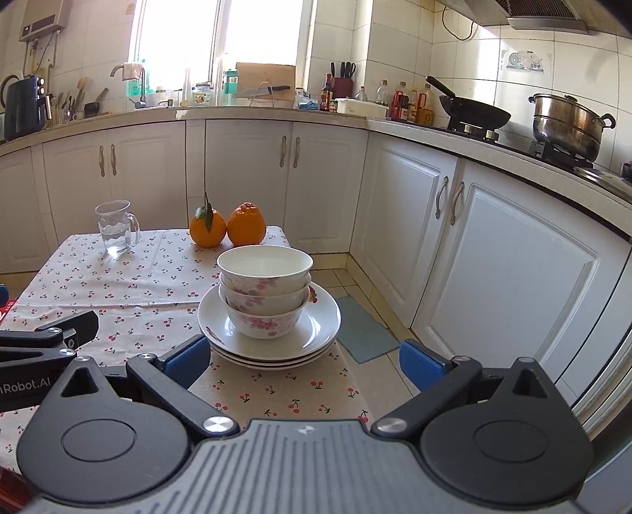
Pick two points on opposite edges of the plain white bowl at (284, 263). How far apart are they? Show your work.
Actual size ~ 9.3 cm
Edges: (221, 270), (309, 270)
Size in pixels = 309 - 221 = 88 px
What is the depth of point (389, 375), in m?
1.024
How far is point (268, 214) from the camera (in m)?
1.382
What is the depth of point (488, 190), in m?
0.680
